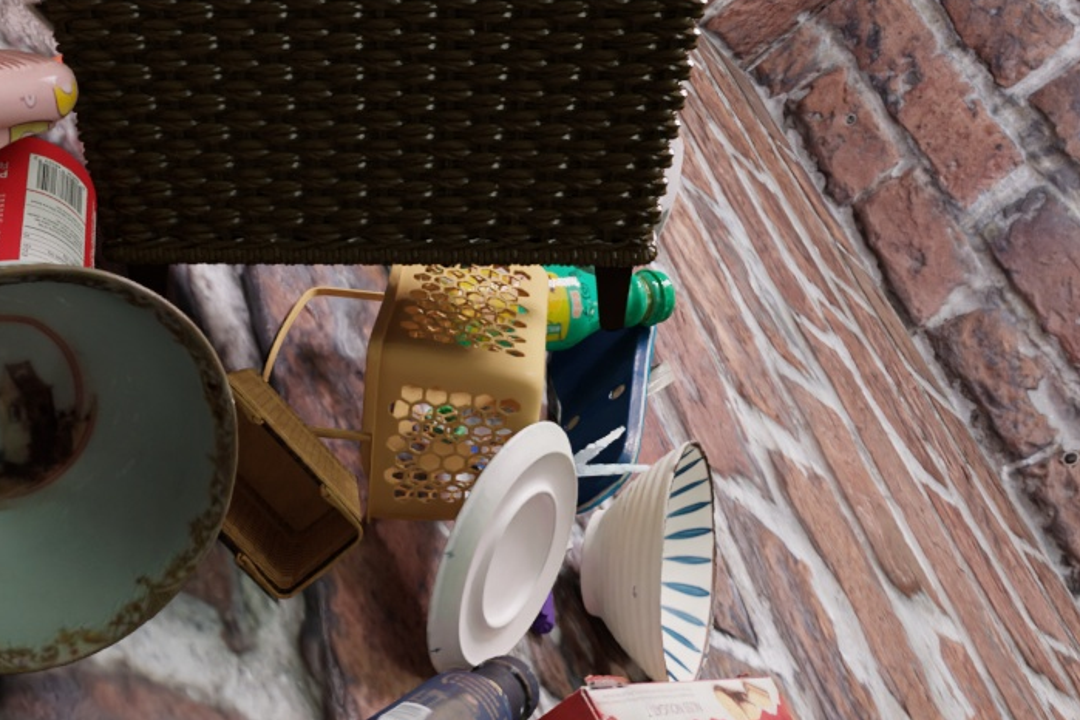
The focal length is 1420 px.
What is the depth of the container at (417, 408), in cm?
87.5
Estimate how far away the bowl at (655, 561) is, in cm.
98.5
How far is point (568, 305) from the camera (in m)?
1.038
